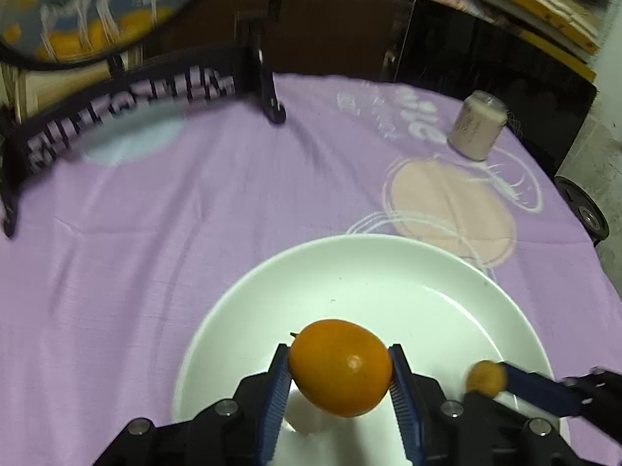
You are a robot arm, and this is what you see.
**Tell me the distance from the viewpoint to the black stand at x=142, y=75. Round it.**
9 in.

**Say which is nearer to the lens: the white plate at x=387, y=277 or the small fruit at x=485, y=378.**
The small fruit.

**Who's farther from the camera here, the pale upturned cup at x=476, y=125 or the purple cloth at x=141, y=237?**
The pale upturned cup.

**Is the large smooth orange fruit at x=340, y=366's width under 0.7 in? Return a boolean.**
False

